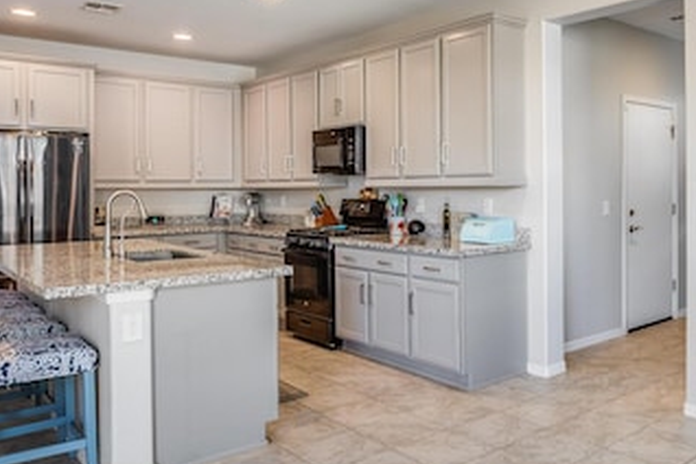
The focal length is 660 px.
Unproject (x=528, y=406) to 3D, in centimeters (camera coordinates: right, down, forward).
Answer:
(104, 100, 373)

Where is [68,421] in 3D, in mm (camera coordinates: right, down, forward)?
(-1235, 861, 3447)

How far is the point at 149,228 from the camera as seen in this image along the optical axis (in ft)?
22.1

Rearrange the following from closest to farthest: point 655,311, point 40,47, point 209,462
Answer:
point 209,462 < point 655,311 < point 40,47

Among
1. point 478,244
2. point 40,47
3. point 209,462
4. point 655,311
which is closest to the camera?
point 209,462

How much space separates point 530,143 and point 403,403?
1.84 metres

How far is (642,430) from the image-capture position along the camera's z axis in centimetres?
324

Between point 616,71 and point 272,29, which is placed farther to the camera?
point 272,29

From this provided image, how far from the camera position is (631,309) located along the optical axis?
520cm

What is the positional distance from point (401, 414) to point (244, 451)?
86 cm

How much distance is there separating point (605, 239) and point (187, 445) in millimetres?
3321

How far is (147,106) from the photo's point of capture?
6856 mm

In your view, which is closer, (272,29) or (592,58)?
(592,58)

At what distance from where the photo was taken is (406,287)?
4.49 m

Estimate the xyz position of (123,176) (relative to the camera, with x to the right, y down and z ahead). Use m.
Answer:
(-2.03, -0.55, 6.80)

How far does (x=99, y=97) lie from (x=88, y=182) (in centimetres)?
105

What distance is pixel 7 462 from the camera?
119 inches

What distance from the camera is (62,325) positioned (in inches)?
147

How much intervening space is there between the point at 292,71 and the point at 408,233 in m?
2.21

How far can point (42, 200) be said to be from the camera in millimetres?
5833

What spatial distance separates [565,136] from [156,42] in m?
3.96

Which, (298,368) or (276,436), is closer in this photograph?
(276,436)

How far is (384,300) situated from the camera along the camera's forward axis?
15.5 ft
